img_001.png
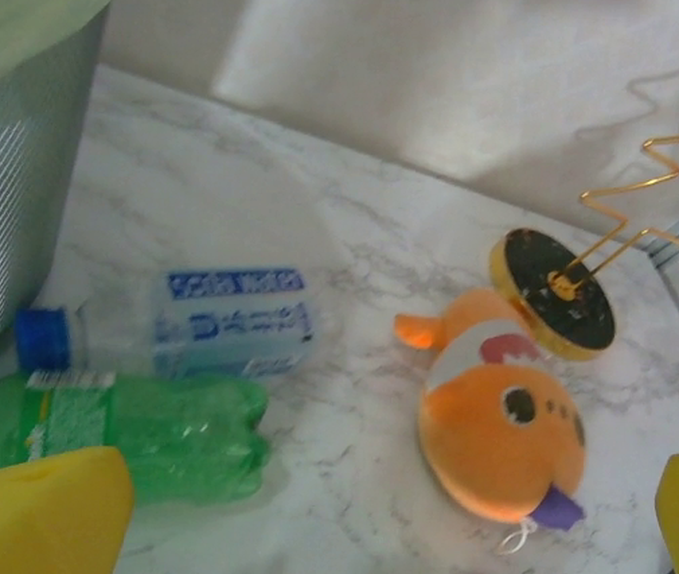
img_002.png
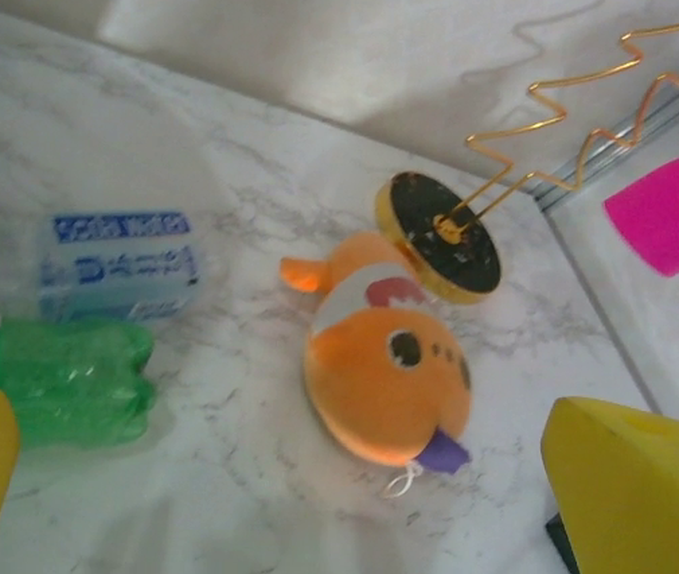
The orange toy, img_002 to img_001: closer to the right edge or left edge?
Right edge.

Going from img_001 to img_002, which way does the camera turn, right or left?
Right.

